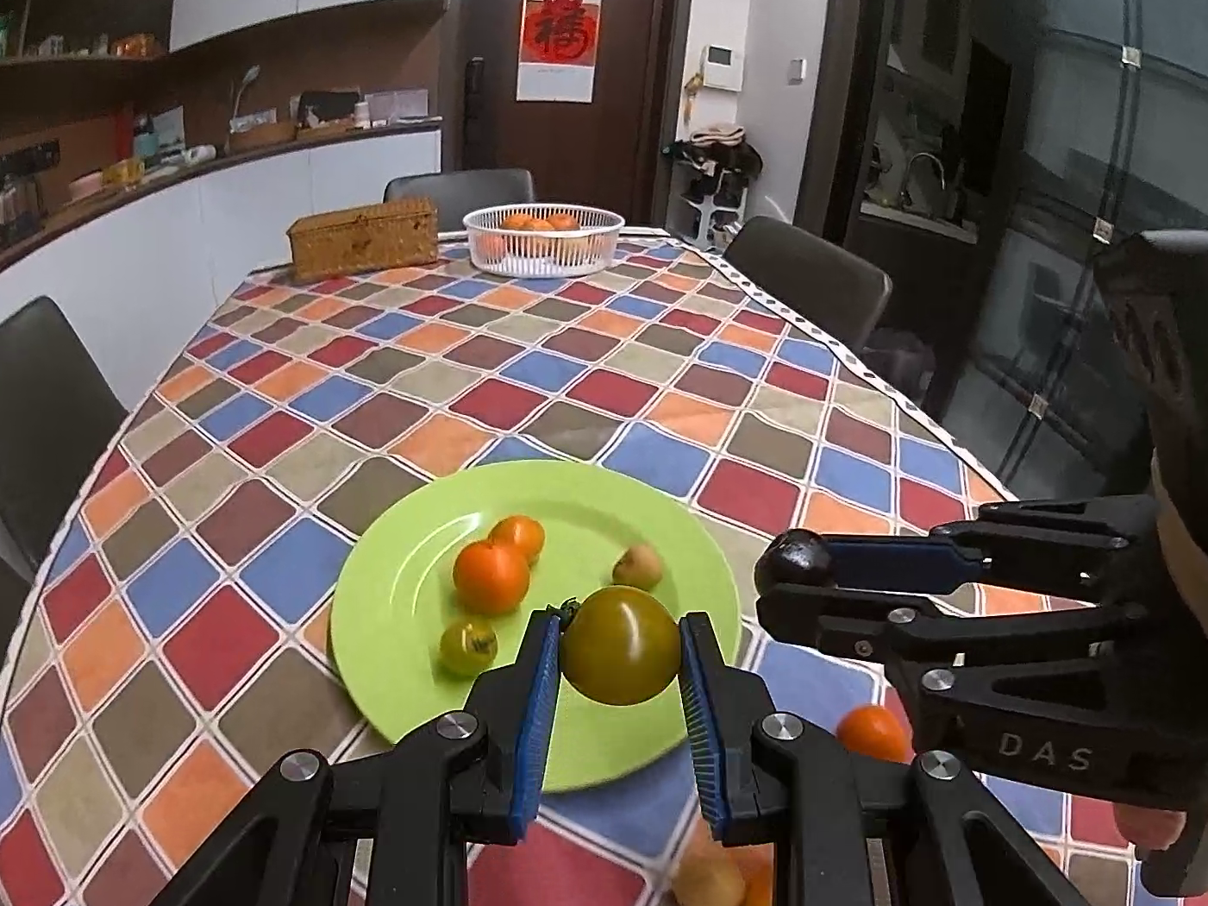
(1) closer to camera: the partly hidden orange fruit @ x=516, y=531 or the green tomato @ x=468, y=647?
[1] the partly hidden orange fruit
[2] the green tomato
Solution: [2]
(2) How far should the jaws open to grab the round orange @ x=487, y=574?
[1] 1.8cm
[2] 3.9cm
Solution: [2]
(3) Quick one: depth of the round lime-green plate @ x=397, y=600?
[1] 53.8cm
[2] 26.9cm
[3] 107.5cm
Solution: [2]
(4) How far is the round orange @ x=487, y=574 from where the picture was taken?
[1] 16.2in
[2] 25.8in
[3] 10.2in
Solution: [3]
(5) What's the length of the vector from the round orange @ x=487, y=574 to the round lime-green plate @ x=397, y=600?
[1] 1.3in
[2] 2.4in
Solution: [2]
